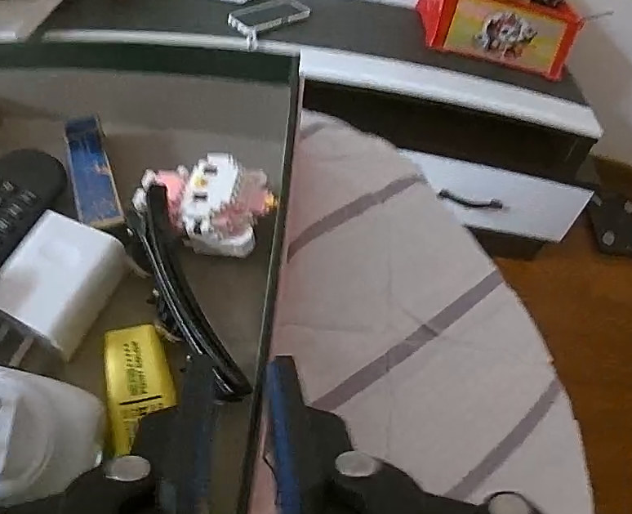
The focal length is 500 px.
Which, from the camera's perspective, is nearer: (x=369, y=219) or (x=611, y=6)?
(x=369, y=219)

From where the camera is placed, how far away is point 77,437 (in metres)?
0.130

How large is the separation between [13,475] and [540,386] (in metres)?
0.199

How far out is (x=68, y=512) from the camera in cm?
6.0

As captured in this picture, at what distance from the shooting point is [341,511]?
0.239ft

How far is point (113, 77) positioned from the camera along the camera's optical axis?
22.6cm

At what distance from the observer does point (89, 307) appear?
17.2 cm

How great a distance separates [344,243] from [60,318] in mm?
124

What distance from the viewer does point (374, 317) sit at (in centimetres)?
20.5

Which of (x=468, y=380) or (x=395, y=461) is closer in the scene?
(x=395, y=461)

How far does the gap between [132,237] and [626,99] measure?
1.493 metres

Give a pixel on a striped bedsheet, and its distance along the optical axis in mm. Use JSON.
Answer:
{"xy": [410, 340], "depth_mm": 202}

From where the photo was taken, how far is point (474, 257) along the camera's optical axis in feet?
0.767

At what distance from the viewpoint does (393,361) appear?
195mm

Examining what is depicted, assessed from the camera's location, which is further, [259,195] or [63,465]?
[259,195]

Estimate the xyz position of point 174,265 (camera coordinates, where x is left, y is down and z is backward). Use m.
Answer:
(0.053, 0.003, -0.183)

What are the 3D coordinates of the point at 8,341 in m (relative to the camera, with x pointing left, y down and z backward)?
(0.112, 0.033, -0.159)

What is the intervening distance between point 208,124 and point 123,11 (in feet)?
2.862
